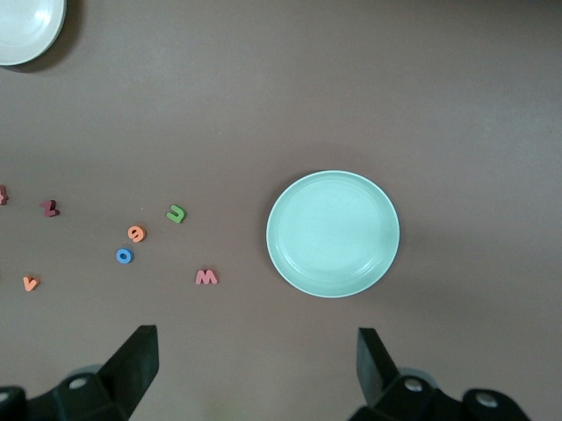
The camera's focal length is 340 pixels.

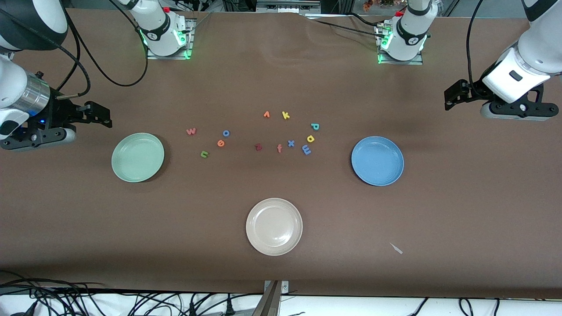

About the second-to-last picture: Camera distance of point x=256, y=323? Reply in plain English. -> Approximately 57.5 centimetres.
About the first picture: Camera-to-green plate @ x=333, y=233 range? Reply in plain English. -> Roughly 52.7 centimetres from the viewpoint.
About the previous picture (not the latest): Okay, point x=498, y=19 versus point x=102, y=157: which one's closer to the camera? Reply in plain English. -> Point x=498, y=19 is closer.
